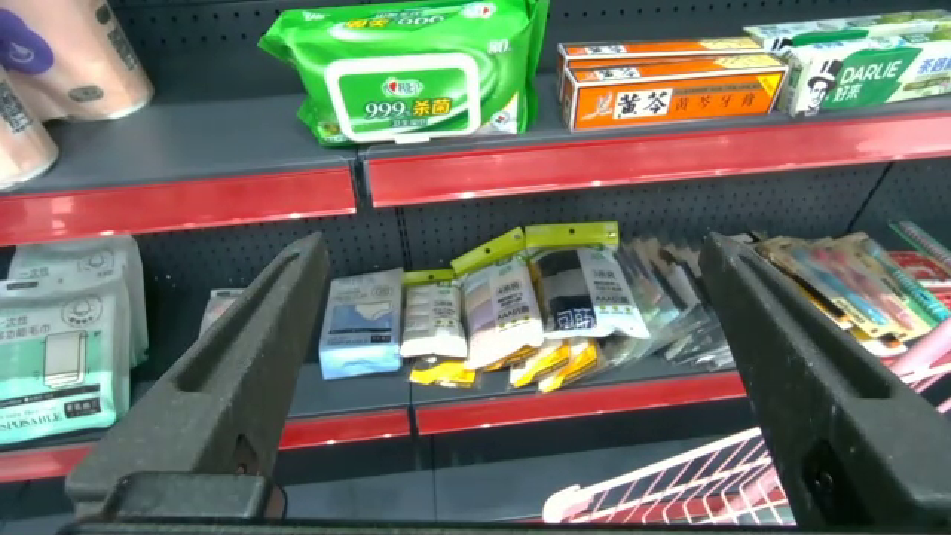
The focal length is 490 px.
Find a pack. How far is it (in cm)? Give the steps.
Position in the image: (64, 324)
Edges: (65, 287), (65, 433)
Size in the image = 433 - 287 = 146 px
Real size ≈ 21.3 cm
Depth = focal length · real size / size in the image = 490 · 21.3 / 146 = 71.5 cm
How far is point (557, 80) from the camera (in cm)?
47.7
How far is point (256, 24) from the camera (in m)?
0.595
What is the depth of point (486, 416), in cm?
73.1
